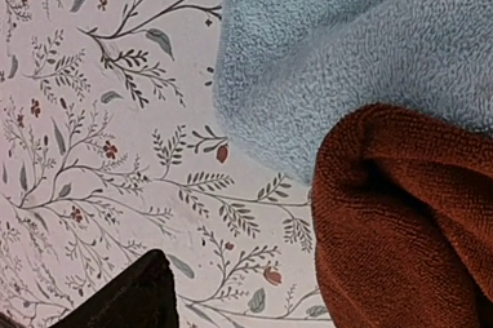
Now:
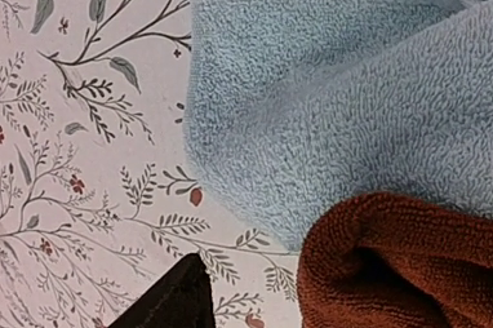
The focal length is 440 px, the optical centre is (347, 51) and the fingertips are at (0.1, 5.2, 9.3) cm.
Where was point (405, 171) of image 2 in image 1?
[402, 91]
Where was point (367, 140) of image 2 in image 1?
[371, 69]
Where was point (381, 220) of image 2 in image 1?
[382, 127]
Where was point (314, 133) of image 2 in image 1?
[328, 70]
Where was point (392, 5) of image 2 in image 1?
out of view
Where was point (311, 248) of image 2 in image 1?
[324, 153]
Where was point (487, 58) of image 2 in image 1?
out of view
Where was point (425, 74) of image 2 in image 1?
[417, 13]
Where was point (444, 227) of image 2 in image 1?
[434, 133]
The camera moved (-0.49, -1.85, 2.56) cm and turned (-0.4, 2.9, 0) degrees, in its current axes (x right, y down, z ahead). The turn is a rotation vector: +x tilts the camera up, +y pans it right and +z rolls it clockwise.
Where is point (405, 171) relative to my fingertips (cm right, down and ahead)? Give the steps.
Same point in image 1: (402, 91)
Lens distortion: small
Without the rotation = (402, 91) rotated by (0.4, -2.9, 0) degrees = (379, 88)
Shift in y = 88 - 171 = -83 px
Pixels from centre = 88 - 51 = 37 px
Depth = (focal length * move down - pixels from centre * move ahead) / shift = (440 * (-1.85) - 37 * 2.56) / (-83) = (-814 - 94.72) / (-83) = -908.72 / (-83) = 10.9 cm
Right of the camera = (x - centre x) * depth / focal length = (405 - 347) * 10.9 / 440 = 1.4 cm
Down from the camera = (y - centre y) * depth / focal length = (171 - 51) * 10.9 / 440 = 3.0 cm
From the fingertips = (right, down, depth) - fingertips = (1.4, 3.0, 10.9) - (0.1, 5.2, 9.3) = (1.3, -2.2, 1.6) cm
Between the fingers? no
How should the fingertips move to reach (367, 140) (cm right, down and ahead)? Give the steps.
Same point in image 1: (371, 69)
Lens distortion: small
Without the rotation = (371, 69) rotated by (0.4, -2.9, 0) degrees = (349, 66)
Shift in y = 66 - 140 = -74 px
Pixels from centre = 66 - 51 = 15 px
Depth = (focal length * move down - pixels from centre * move ahead) / shift = (440 * (-1.85) - 15 * 2.56) / (-74) = (-814 - 38.4) / (-74) = -852.4 / (-74) = 11.5 cm
Right of the camera = (x - centre x) * depth / focal length = (367 - 347) * 11.5 / 440 = 0.5 cm
Down from the camera = (y - centre y) * depth / focal length = (140 - 51) * 11.5 / 440 = 2.3 cm
From the fingertips = (right, down, depth) - fingertips = (0.5, 2.3, 11.5) - (0.1, 5.2, 9.3) = (0.4, -2.9, 2.2) cm
Between the fingers? no
